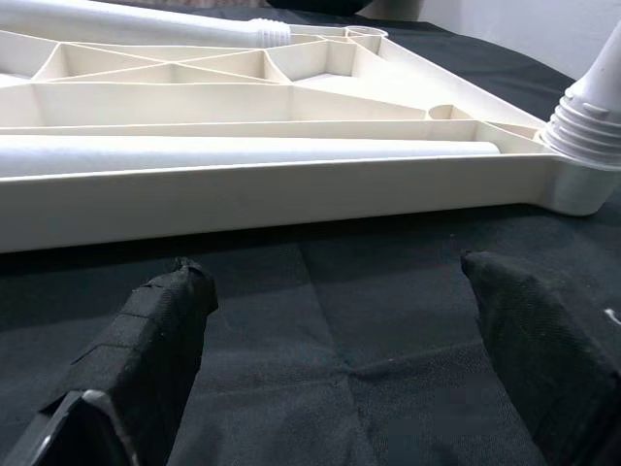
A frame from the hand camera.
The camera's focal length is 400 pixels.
what is distance of pixel (108, 265) to the camera
(in cm)

17.0 centimeters

what is distance of pixel (75, 227) to the camera
(in cm)

16.5 centimeters

what is distance of pixel (482, 64) to the camera
(in cm)

56.2 centimeters

what is distance of pixel (101, 32) to the camera
(in cm)

34.4 centimeters

what is distance of pixel (409, 78) to the camera
(in cm)

38.1 centimeters

what is distance of pixel (216, 21) to the camera
(in cm)

37.3 centimeters

